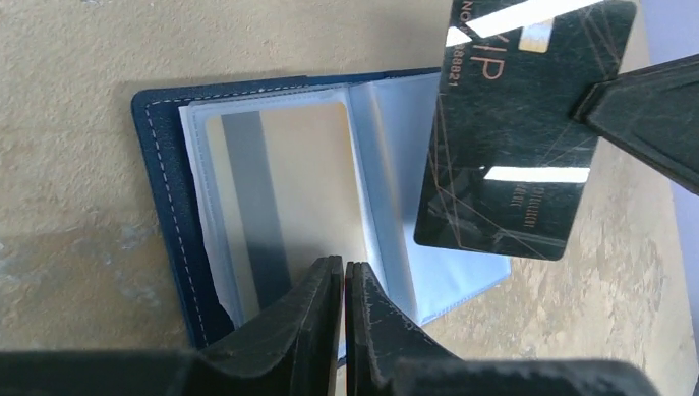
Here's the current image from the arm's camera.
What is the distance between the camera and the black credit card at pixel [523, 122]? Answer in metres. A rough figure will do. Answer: 0.14 metres
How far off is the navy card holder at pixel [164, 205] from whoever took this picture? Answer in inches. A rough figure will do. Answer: 5 inches
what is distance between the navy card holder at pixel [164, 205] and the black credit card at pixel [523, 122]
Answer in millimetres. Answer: 111 millimetres
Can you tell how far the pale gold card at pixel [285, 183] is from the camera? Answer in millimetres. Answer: 140 millimetres
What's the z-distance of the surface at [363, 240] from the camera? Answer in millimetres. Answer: 160 millimetres
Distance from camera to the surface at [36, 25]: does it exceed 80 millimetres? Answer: yes
